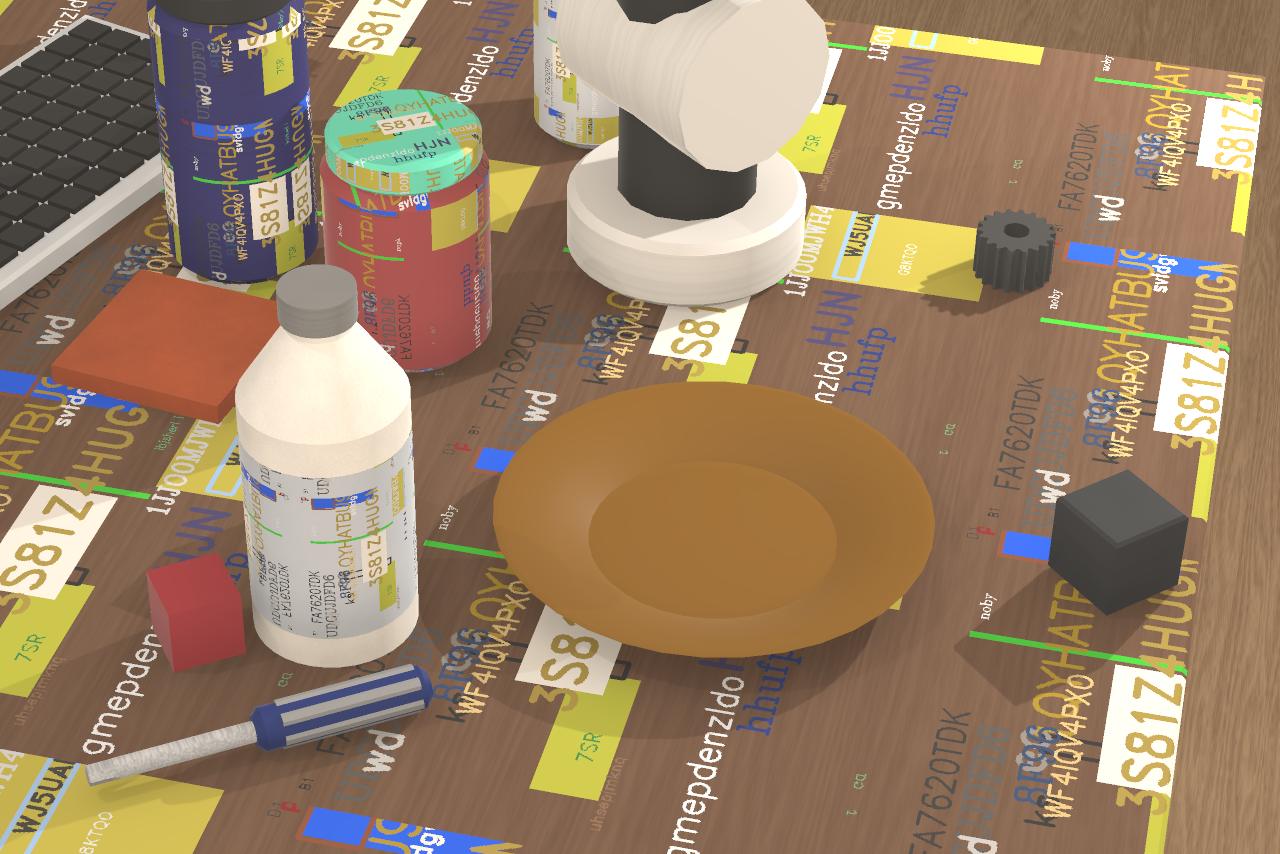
Prompt: Is the plate at (x=713, y=519) less than 2 feet out from the lens?
Response: no

Prompt: Is the block at (x=1117, y=541) less than 2 feet out from the lens?
Response: no

Prompt: Is pixel (x=597, y=11) less than 2 feet out from the lens?
Response: no

Prompt: Is the cube at (x=196, y=612) less than 3 feet out from the lens?
Response: no

